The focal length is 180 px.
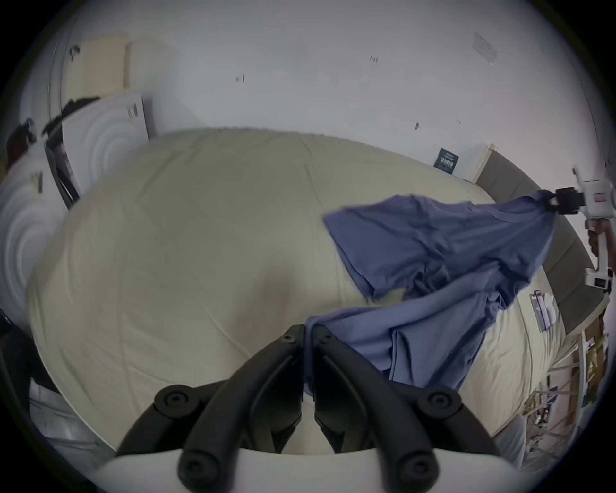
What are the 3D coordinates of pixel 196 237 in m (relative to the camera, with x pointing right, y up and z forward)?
(-0.192, 0.016, 0.275)

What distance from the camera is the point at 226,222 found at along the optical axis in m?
0.306

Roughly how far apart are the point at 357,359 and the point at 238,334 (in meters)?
0.173

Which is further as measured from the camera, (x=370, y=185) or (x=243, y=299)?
(x=370, y=185)

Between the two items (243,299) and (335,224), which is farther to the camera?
(335,224)

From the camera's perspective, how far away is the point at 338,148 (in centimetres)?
66.9

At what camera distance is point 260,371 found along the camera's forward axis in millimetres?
60

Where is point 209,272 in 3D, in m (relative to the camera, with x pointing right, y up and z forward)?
(-0.144, -0.038, 0.239)

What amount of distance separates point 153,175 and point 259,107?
0.649m

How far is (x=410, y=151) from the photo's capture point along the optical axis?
34.45 inches

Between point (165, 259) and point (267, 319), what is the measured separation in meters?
0.197

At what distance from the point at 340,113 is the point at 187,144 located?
29.21 inches

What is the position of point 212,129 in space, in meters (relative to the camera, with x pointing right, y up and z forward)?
(-0.548, 0.674, 0.809)

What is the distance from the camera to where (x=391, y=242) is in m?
0.297

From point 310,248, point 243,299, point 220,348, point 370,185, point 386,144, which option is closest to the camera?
point 220,348

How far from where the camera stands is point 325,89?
673 mm

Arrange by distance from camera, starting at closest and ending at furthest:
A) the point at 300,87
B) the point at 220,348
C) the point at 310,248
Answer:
the point at 220,348 → the point at 310,248 → the point at 300,87

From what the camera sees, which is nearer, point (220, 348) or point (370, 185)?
point (220, 348)

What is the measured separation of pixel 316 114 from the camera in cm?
77.4

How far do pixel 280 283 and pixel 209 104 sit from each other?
1.072 m

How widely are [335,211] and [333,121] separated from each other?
73.5 centimetres

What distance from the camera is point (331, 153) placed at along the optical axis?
2.008 ft

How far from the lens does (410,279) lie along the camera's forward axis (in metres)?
0.260
